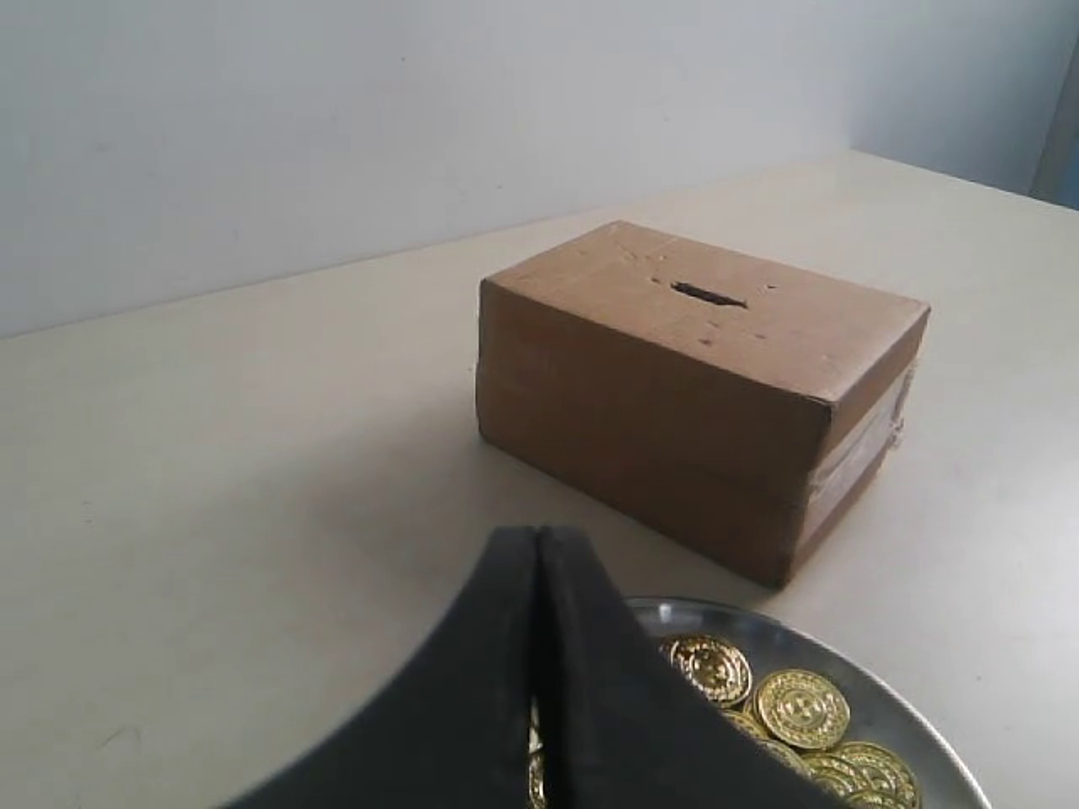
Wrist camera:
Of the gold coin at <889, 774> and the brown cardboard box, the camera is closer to the gold coin.
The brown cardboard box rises 10.6 centimetres from the table.
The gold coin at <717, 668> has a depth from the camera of 34.7 centimetres.
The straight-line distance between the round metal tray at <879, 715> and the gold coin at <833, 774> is 3.3 centimetres.
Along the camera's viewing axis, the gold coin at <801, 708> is 33.1 centimetres out.
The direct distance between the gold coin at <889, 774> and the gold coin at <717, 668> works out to 7.1 centimetres.
